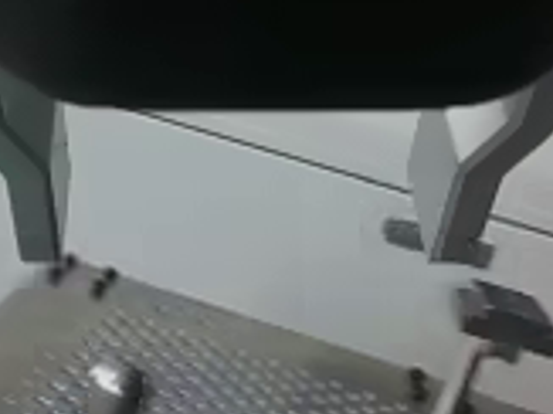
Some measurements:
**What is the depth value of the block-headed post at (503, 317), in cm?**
46.9 centimeters

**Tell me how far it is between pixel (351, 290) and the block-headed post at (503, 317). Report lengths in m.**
0.674 meters

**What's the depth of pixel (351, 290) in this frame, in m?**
1.141 meters

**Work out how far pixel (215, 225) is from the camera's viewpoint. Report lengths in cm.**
113.8 centimeters

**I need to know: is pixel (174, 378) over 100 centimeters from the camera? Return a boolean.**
false

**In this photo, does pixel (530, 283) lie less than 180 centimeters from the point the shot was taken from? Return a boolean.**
true

